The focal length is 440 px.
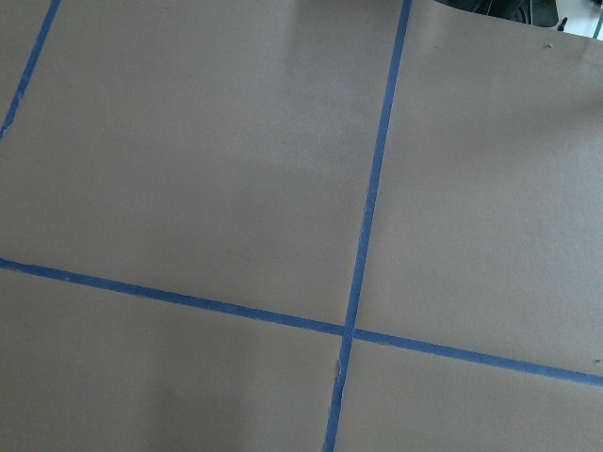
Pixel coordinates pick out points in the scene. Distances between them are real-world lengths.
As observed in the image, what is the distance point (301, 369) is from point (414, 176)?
238 mm

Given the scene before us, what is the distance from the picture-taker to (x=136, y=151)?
0.47 meters

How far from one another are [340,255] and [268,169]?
4.78 inches

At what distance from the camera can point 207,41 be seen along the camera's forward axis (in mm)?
502

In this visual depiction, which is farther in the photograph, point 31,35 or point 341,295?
point 31,35

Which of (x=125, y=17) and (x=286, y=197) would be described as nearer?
(x=286, y=197)

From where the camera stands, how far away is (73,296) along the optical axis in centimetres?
43.3

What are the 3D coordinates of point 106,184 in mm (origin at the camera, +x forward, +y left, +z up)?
(460, 206, 43)

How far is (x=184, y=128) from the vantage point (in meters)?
0.48

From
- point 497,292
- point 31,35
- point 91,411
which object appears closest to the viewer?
point 91,411

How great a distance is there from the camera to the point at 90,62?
0.49 meters

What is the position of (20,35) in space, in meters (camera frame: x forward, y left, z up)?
(0.491, 0.320, 0.215)

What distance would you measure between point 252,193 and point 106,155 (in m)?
0.16

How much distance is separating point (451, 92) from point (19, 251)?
498 mm

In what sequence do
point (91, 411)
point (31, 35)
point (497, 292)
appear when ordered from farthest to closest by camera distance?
point (31, 35) → point (497, 292) → point (91, 411)

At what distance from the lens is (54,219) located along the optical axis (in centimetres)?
44.8

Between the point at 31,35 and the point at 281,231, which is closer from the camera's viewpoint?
the point at 281,231

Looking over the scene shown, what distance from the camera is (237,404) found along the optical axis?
420mm

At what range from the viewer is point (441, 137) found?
19.41 inches

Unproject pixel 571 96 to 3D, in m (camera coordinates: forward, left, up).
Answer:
(0.514, -0.318, 0.152)

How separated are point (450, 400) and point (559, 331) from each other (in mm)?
137

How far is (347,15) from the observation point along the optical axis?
521 millimetres

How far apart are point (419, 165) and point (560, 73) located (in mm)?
215
